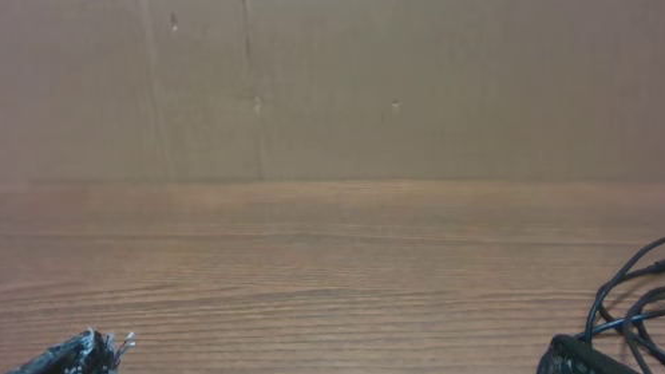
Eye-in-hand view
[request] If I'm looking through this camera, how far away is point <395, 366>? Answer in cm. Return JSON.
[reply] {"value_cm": 31.9}
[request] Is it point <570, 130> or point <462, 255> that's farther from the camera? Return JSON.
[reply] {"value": "point <570, 130>"}
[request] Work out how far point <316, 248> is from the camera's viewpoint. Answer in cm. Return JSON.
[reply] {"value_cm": 47.2}
